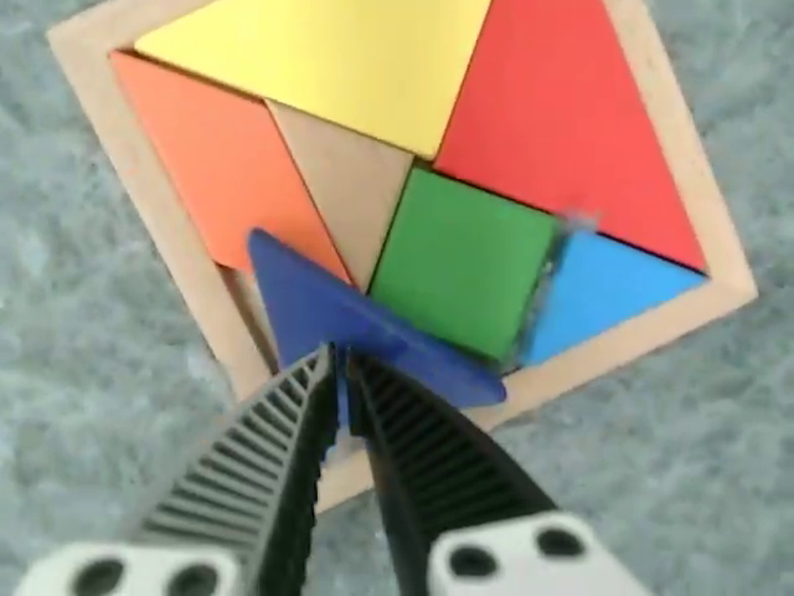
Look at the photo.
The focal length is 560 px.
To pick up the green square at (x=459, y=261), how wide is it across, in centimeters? 3.5
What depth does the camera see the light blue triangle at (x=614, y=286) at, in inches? 5.1
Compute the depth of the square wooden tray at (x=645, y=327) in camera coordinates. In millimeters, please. 131
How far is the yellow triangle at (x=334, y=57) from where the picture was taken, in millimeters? 121
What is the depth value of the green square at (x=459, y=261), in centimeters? 12.6
